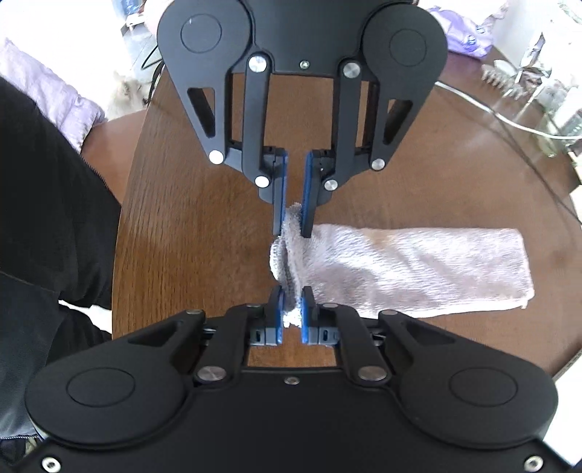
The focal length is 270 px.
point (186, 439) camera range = 3.4 cm
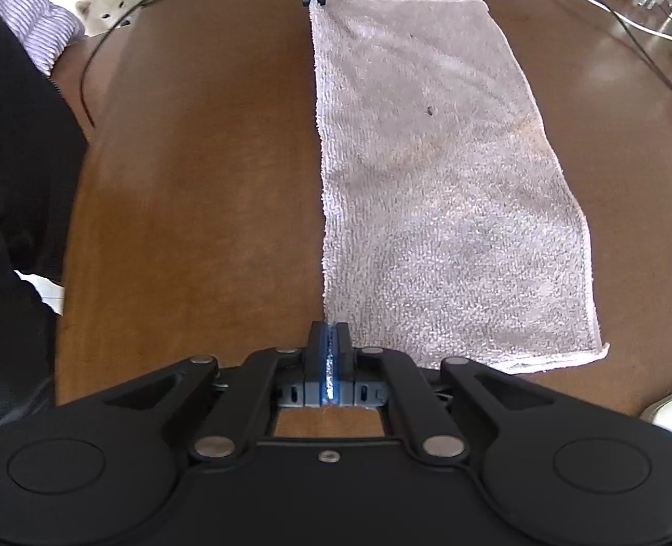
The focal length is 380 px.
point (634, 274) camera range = 19.9 cm
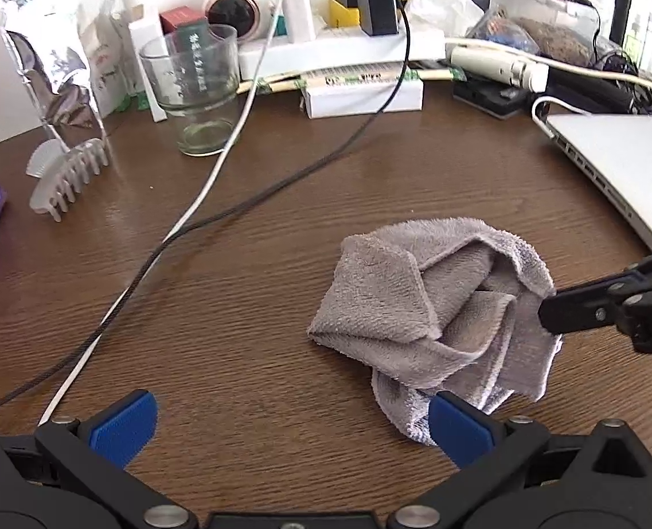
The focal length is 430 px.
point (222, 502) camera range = 17.5 cm
